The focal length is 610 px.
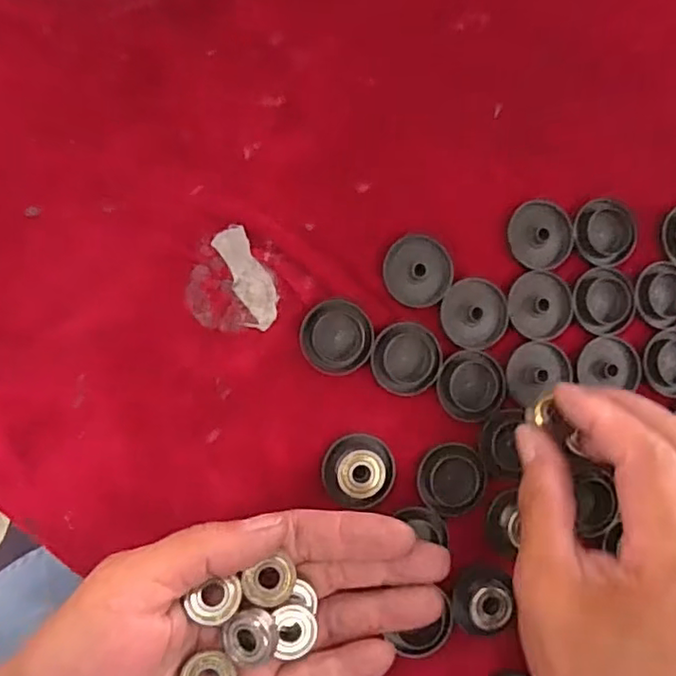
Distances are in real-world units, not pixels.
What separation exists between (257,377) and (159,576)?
9.3 centimetres

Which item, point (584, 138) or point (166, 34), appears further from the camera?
point (584, 138)

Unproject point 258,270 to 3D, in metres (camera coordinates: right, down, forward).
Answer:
(-0.036, -0.031, 0.276)

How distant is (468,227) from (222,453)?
15.6 cm

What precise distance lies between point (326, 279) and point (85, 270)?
0.11 metres

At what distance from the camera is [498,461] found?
0.28 m

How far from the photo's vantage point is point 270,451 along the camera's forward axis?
0.27 meters

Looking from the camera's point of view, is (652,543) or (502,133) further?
(502,133)

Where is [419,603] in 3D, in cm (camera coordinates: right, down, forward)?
(3.3, 10.7, 24.5)

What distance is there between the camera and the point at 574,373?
29.5 cm

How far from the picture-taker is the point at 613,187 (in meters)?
0.31

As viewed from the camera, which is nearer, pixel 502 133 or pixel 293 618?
pixel 293 618

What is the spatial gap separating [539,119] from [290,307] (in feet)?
0.51

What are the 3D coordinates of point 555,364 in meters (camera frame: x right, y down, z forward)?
(0.105, 0.013, 0.293)

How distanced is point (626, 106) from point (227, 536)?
0.28 metres

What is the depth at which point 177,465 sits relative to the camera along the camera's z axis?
268 mm

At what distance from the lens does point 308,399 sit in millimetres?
276

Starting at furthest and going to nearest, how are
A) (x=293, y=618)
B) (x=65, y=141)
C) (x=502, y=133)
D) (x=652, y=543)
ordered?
(x=502, y=133) → (x=65, y=141) → (x=293, y=618) → (x=652, y=543)

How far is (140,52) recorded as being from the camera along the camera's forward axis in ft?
0.89

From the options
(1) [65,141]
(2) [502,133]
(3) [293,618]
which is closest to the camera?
(3) [293,618]

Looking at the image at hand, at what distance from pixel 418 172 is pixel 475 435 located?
127mm

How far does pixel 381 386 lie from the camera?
28.0 cm

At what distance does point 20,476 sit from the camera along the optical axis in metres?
0.25
